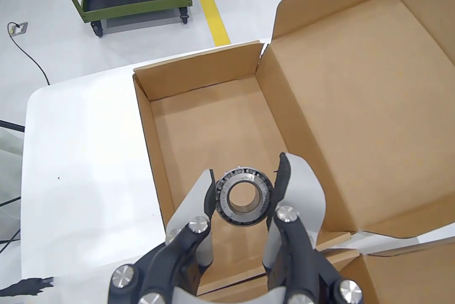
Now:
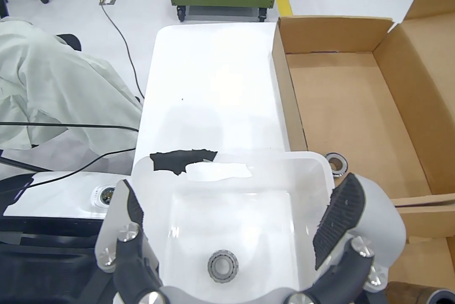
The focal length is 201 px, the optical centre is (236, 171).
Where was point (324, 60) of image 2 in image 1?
[204, 96]
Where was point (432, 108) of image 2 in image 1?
[305, 141]
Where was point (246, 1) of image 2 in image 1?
[163, 4]
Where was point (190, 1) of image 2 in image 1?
[104, 14]
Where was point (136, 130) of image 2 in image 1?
hidden
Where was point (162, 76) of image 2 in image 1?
[36, 153]
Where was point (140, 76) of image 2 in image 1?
hidden
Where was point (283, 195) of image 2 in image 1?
hidden
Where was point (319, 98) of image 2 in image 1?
[200, 145]
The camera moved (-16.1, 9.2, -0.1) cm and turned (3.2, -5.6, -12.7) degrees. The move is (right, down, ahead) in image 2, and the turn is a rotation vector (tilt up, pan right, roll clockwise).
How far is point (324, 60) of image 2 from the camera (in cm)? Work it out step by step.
Same point in image 1: (204, 96)
Lens distortion: too large to triangulate
Depth by eye ≈ 36.8 cm
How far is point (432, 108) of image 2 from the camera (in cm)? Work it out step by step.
Same point in image 1: (305, 141)
Lens distortion: too large to triangulate
Depth by eye ≈ 27.4 cm
